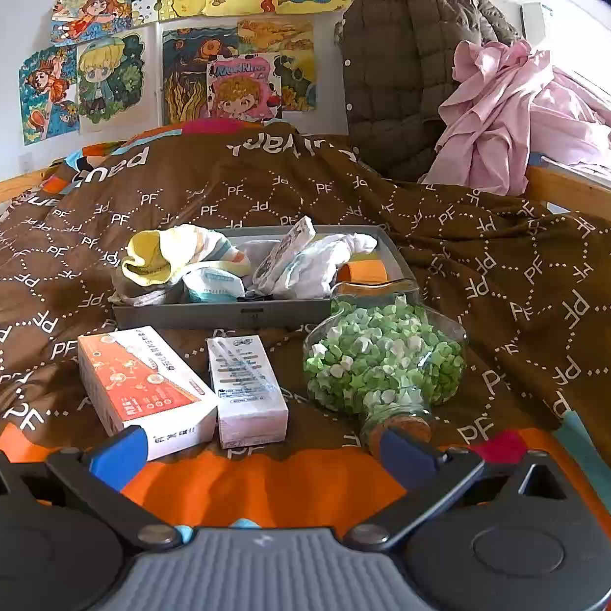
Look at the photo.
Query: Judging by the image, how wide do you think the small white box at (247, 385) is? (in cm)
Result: 5.0 cm
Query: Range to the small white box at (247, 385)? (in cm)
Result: 28.9 cm
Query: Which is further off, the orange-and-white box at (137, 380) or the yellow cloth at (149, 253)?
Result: the yellow cloth
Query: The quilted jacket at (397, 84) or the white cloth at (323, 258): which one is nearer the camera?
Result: the white cloth
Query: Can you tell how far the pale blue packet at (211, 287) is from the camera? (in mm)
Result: 398 mm
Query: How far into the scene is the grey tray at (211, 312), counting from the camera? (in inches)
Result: 15.1 in
